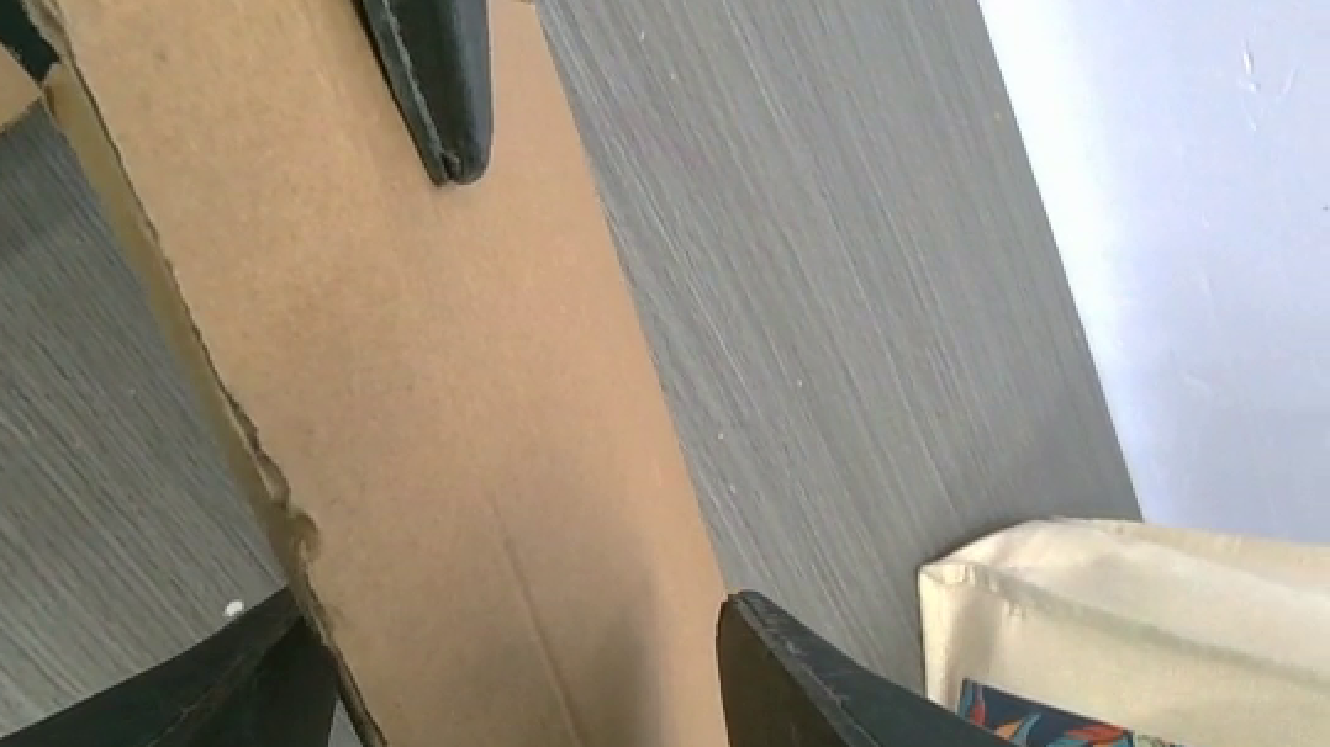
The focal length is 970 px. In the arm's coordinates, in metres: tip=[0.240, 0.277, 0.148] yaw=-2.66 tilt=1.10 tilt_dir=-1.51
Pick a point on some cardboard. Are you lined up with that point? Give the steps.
Cardboard: at (418, 358)
Where the gripper would land, going straight down: (526, 603)
Offset right in the image ≈ -0.038 m
Offset up in the image ≈ 0.029 m
Image right, in the arm's axes = (cos(yaw), sin(yaw)) = (cos(-2.66), sin(-2.66)) = (-0.886, -0.463)
Image up, in the arm's axes = (-sin(yaw), cos(yaw)) = (0.463, -0.886)
Move = offset right · image right + offset up · image up = -0.038 · (-0.886, -0.463) + 0.029 · (0.463, -0.886) = (0.047, -0.008) m
Target = tip + move = (0.240, 0.277) + (0.047, -0.008) = (0.287, 0.269) m
Distance to move = √(0.047² + (-0.008)²) = 0.048 m
Lined up (within 0.02 m)? 0.048 ≥ 0.02, so no
